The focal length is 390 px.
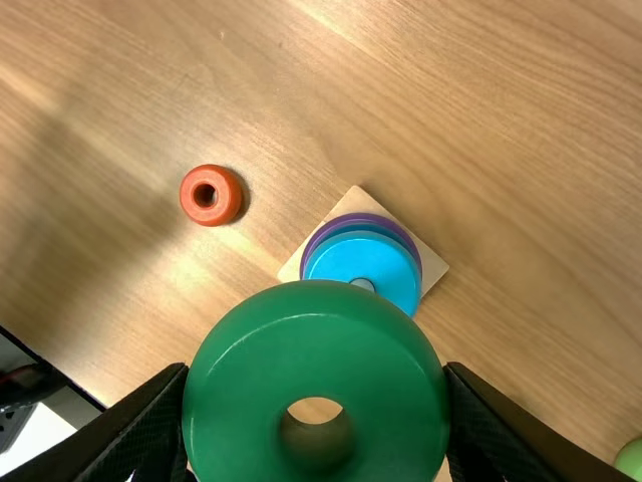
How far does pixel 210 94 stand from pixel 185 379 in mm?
241

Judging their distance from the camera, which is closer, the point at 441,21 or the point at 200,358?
the point at 200,358

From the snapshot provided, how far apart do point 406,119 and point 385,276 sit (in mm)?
123

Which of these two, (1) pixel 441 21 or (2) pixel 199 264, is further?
(2) pixel 199 264

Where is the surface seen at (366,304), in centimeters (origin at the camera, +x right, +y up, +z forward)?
(1.0, -1.2, 7.9)

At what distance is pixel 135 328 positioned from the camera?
309 mm

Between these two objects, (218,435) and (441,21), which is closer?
(218,435)

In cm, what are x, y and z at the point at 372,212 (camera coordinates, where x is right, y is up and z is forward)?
(3.8, 2.0, 25.5)

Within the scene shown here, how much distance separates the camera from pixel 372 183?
0.275m

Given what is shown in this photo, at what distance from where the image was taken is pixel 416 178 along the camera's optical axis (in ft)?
0.888

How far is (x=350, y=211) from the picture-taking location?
25.7 cm

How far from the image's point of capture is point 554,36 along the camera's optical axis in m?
0.249

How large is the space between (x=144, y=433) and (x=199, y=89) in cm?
26.2

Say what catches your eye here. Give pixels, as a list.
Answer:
- dark green ring (236, 377)
- light blue ring (351, 257)

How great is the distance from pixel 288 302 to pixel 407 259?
5.28 inches

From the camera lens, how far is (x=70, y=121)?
0.972ft

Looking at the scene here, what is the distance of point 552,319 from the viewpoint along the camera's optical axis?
0.271 meters

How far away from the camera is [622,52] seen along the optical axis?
246mm
